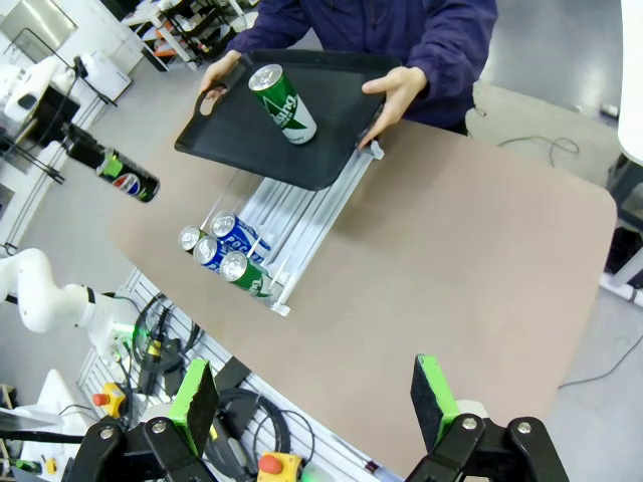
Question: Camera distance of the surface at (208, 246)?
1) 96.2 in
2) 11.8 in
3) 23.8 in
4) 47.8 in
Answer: 3

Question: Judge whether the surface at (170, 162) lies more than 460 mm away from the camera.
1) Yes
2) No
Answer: 1

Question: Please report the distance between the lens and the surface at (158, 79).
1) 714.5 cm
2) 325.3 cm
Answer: 2

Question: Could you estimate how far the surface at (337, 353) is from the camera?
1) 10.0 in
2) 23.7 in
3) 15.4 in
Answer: 2

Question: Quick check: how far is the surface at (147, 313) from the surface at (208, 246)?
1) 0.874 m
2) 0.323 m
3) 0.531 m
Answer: 3

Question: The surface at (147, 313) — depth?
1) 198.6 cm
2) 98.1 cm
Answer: 2

